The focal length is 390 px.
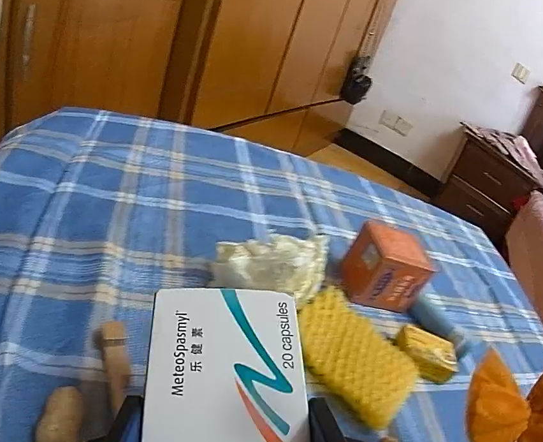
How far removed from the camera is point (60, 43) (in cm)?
58.9

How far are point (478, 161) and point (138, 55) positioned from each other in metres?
1.597

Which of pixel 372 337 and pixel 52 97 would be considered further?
pixel 52 97

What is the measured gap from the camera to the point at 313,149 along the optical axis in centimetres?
199.0

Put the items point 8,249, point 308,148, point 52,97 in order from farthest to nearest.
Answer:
point 308,148, point 52,97, point 8,249

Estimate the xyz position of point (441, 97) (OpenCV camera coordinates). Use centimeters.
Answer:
(95.6, -72.9, 199.8)

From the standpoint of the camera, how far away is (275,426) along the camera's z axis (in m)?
0.098

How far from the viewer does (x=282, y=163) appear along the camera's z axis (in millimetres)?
420

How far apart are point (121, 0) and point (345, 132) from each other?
6.042ft

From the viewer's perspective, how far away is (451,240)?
1.400 feet

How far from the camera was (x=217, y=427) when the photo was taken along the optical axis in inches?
3.75

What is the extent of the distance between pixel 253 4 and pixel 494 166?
140.5 centimetres

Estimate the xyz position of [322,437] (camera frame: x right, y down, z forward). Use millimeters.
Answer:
(14, 55, 89)

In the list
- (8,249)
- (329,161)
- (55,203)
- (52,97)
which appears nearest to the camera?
(8,249)

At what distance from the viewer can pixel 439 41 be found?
1.884 meters

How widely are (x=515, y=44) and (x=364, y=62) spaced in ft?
2.952

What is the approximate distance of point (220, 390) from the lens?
104 millimetres

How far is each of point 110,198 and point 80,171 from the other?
4.4 cm

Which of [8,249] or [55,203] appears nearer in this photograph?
[8,249]

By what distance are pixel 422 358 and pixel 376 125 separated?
2.192 meters

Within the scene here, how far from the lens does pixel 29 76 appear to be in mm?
596

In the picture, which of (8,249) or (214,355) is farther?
(8,249)

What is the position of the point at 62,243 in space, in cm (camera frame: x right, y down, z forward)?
(-12.7, 1.0, 21.7)
